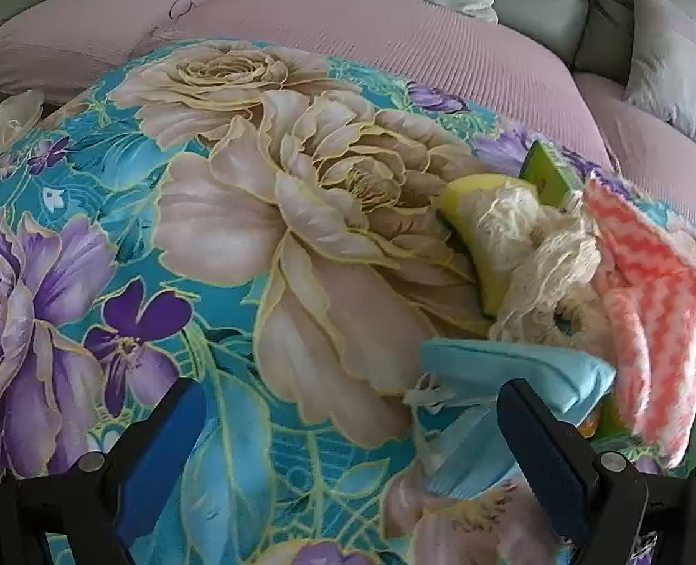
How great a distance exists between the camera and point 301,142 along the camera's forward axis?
0.28m

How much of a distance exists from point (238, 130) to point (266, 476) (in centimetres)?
24.4

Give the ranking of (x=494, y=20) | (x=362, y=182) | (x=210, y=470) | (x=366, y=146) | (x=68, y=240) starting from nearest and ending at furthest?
(x=210, y=470)
(x=68, y=240)
(x=362, y=182)
(x=366, y=146)
(x=494, y=20)

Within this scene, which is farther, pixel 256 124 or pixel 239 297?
pixel 256 124

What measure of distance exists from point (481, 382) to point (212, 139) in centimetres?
24.6

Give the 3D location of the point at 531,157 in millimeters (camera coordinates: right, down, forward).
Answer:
(152, -103, 278)

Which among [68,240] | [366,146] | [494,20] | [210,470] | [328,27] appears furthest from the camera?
[494,20]

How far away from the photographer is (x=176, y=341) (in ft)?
0.59

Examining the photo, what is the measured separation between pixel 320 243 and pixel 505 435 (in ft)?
0.52

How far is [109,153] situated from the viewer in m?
0.24

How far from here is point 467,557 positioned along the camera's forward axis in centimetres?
14.0

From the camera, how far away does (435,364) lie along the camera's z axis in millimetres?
152

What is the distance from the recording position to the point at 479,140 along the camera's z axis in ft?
1.08

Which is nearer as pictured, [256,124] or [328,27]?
[256,124]

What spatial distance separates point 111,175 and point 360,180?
0.601 ft

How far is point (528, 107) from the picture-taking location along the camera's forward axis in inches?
16.40

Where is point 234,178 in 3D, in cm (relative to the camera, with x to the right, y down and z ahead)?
(-7.7, -7.0, 24.4)

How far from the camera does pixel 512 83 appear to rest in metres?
0.45

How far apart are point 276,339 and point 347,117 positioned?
0.21 metres

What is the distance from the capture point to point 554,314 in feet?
0.54

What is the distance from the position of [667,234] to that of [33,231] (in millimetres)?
409

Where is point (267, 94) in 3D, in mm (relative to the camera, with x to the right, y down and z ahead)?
(-73, -170, 311)

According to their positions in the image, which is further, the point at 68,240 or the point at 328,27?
the point at 328,27
